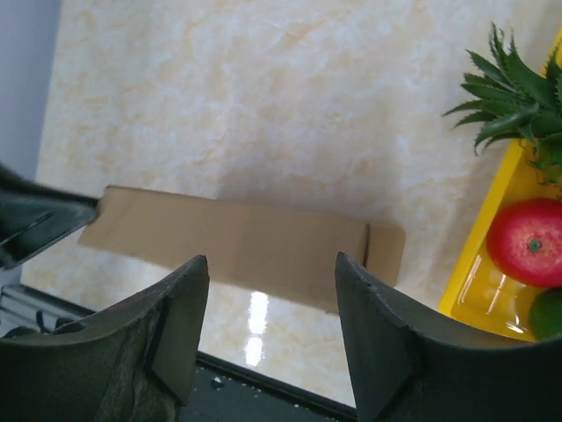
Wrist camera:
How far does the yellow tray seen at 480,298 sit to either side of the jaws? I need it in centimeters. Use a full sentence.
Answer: To be in line with the yellow tray seen at 480,298, the fingertips should slide 20.4 cm right.
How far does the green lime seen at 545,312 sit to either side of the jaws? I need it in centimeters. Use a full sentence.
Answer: To be in line with the green lime seen at 545,312, the fingertips should slide 22.3 cm right.
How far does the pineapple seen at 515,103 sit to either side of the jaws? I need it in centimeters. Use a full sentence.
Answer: To be in line with the pineapple seen at 515,103, the fingertips should slide 17.9 cm right.
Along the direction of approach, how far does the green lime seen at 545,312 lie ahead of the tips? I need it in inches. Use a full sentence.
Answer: The forward offset of the green lime seen at 545,312 from the gripper's fingertips along the gripper's pointing direction is 1.5 in.
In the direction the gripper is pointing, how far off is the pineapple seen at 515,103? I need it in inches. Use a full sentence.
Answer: Moving straight along its axis, the tool tip reaches the level of the pineapple seen at 515,103 after 5.7 in.
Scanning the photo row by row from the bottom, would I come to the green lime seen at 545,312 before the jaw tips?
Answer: Yes.
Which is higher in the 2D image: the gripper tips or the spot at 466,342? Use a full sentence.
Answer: The gripper tips are higher in the 2D image.
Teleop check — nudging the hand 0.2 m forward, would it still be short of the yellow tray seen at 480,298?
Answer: No
